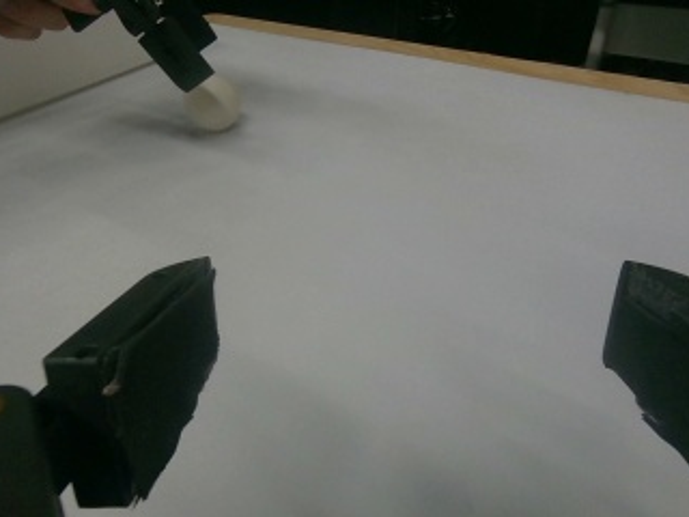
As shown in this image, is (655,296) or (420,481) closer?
(655,296)

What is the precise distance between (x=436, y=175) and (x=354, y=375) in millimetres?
153

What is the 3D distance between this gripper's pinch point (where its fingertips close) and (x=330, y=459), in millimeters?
81

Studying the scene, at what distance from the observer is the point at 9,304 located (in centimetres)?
22.9

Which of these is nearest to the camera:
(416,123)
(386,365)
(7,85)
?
(386,365)

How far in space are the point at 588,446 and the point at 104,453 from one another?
5.98 inches

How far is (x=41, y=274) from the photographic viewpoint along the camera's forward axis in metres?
0.24

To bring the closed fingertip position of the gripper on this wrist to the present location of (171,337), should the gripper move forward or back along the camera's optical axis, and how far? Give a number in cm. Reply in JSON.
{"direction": "back", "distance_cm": 3.7}

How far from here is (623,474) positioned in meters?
0.15

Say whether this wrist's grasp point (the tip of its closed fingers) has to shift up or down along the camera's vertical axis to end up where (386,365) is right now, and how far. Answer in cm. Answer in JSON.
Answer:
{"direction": "down", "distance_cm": 3.6}

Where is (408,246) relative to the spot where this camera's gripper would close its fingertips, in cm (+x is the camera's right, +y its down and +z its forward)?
(1.9, -1.2, 12.8)

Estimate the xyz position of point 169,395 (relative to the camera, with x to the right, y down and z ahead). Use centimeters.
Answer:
(-2.8, 2.2, 7.5)

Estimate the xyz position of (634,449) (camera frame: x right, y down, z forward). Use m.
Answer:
(0.098, 0.065, 0.154)

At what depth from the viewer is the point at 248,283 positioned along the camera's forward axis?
8.99 inches

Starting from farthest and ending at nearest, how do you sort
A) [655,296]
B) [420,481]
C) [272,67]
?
[272,67] > [420,481] > [655,296]

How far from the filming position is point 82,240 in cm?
26.3

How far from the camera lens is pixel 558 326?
0.20 m

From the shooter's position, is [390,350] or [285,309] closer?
[390,350]

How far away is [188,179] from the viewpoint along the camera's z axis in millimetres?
304

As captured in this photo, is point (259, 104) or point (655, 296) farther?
point (259, 104)

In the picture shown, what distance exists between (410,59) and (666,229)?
29.6 centimetres

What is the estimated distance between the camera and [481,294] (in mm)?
211

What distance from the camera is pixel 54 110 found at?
15.93 inches

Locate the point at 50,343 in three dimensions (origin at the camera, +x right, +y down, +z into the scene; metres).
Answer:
(-0.128, 0.037, 0.208)

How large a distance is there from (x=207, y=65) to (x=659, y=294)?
28.2 centimetres

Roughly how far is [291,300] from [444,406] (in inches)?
3.33

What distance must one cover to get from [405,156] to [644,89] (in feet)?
0.71
